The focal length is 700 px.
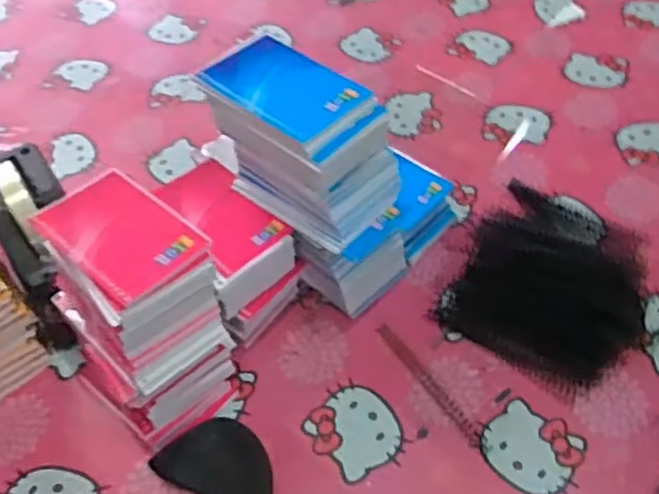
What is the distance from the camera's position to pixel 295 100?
548 mm

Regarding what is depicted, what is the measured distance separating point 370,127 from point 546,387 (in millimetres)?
285

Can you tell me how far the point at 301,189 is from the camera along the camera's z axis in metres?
0.578

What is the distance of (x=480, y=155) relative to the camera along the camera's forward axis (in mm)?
807

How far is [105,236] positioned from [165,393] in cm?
14.2

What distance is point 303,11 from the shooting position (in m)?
1.031

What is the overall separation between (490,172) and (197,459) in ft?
1.426

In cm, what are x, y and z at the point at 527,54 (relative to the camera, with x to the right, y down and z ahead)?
(26.9, -26.3, 92.8)

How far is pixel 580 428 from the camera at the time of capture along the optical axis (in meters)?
0.599

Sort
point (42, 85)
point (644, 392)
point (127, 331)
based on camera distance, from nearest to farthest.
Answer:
1. point (127, 331)
2. point (644, 392)
3. point (42, 85)

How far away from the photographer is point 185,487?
0.591 metres

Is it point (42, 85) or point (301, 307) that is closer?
point (301, 307)

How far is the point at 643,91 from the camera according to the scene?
2.814ft

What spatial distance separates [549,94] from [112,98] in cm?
57.0

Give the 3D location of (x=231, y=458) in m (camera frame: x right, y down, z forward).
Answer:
(-0.080, 0.174, 0.593)

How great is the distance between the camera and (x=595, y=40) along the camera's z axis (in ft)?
3.038

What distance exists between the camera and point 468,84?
2.937 ft

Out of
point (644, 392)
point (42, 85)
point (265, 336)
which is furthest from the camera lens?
point (42, 85)

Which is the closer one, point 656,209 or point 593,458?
point 593,458

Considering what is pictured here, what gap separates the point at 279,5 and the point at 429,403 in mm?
679

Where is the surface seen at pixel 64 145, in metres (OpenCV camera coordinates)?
(-0.327, -0.126, 0.887)

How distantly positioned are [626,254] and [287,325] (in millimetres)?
348

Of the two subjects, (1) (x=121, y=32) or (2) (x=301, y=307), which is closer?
(2) (x=301, y=307)
